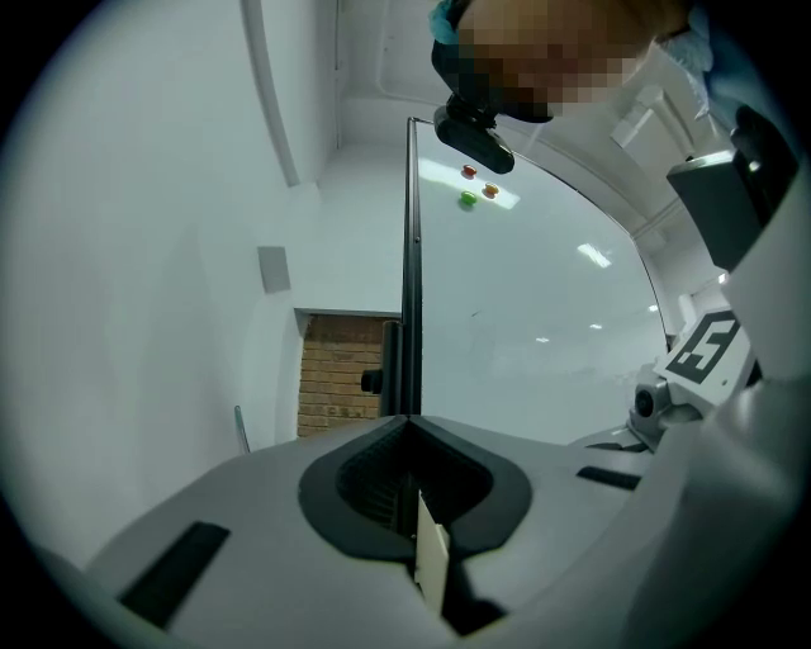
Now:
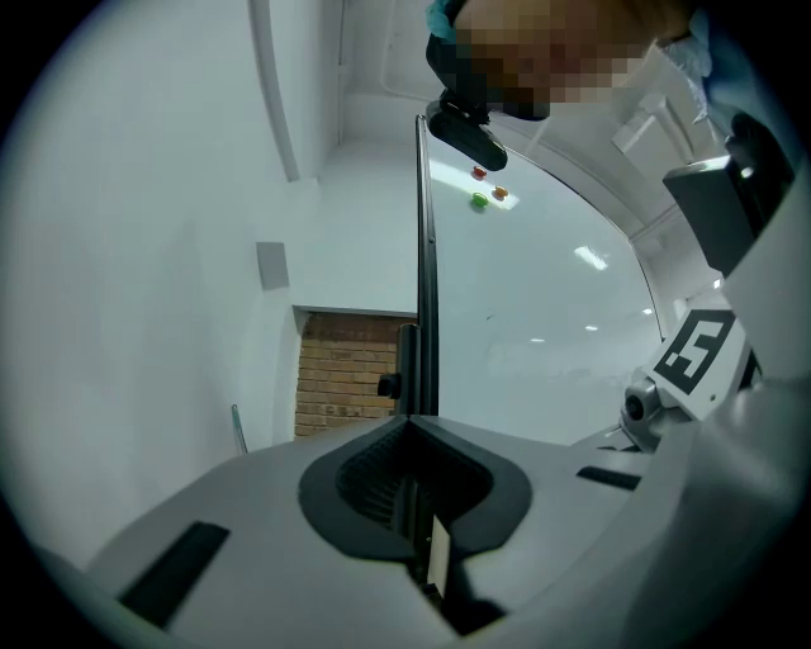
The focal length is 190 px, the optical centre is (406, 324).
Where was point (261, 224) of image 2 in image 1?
[262, 229]
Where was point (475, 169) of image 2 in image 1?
[465, 168]
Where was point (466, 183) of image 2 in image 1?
[456, 181]
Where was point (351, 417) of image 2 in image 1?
[353, 418]
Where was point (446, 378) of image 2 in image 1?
[430, 375]
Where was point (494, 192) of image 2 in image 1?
[484, 189]
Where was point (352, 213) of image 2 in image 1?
[352, 216]
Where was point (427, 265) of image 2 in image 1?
[412, 264]
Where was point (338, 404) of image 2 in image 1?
[340, 405]
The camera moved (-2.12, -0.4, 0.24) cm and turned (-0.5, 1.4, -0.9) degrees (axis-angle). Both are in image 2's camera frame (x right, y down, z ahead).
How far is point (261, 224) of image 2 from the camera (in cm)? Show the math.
In image 1: (262, 229)
Lens distortion: too large to triangulate
Depth ~ 70.2 cm
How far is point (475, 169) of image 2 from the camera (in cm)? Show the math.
In image 1: (465, 168)
Lens distortion: too large to triangulate
Depth ~ 29.4 cm
